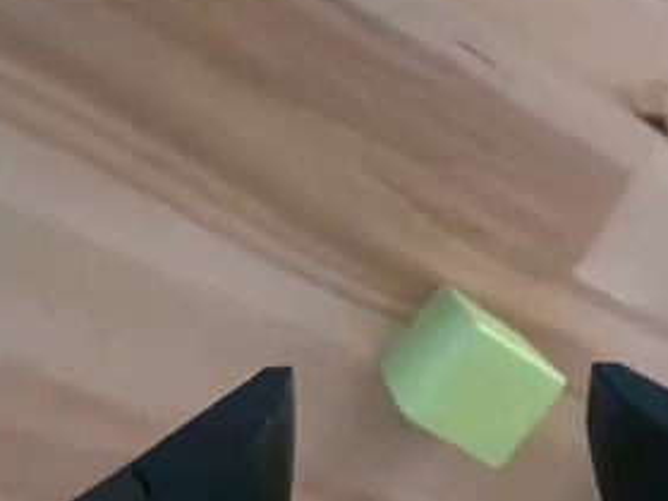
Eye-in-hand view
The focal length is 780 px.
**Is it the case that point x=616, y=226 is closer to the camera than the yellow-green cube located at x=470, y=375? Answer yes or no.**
No

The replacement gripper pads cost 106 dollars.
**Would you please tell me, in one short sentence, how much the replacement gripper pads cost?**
The replacement gripper pads cost 106 dollars.

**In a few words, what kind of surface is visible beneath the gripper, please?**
A light wood-grain surface

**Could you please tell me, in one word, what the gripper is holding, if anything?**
Nothing

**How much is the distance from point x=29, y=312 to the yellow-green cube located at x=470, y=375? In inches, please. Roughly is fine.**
4

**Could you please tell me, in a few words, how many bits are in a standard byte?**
Eight bits

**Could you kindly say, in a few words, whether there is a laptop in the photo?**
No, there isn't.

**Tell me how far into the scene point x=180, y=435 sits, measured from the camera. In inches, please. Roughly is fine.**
3

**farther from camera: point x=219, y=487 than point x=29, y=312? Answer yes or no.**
No

